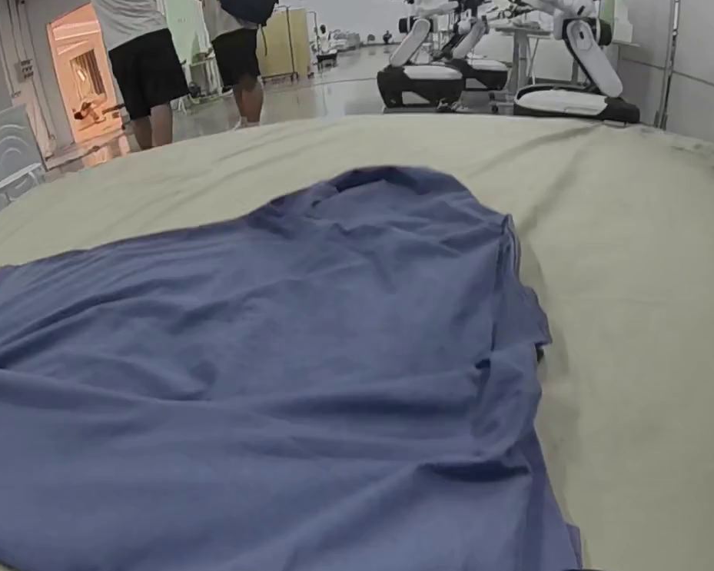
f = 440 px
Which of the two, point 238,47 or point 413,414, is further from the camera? Point 238,47
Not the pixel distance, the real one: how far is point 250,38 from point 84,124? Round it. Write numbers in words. Twenty feet
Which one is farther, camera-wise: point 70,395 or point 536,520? Point 70,395
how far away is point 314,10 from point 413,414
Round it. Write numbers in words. Twenty-seven feet
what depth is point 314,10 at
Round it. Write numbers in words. Twenty-two feet
